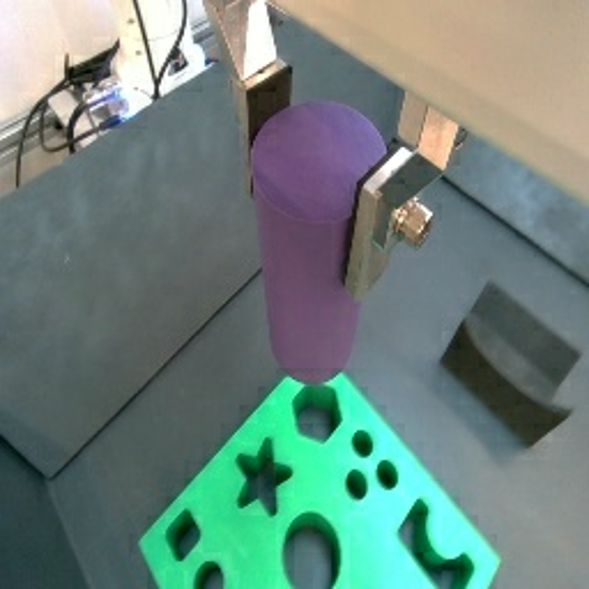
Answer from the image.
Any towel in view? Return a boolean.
false
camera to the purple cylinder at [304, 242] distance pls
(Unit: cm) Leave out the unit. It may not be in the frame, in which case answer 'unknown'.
12.1
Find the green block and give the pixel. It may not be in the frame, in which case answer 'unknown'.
[316, 491]
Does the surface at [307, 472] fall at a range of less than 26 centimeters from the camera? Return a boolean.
false
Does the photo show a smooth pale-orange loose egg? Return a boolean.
false
